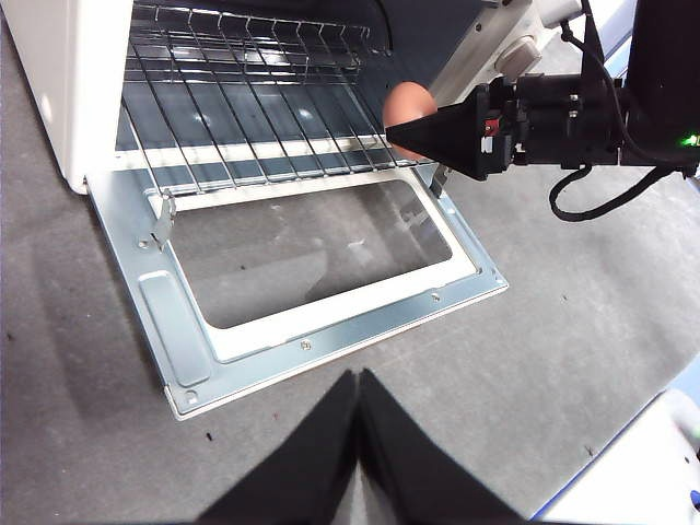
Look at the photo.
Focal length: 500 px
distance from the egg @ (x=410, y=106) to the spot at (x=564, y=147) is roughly 124mm
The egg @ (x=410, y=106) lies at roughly 388mm from the camera.
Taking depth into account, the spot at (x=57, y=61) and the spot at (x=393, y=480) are 281mm apart.
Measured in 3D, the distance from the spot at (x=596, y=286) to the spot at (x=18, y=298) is 550mm.
